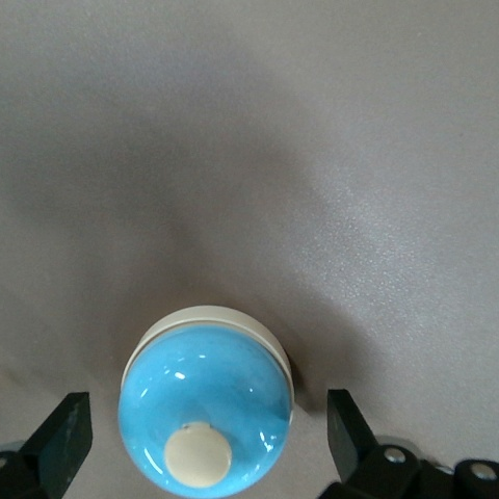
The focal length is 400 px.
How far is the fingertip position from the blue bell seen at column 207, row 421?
48 mm.

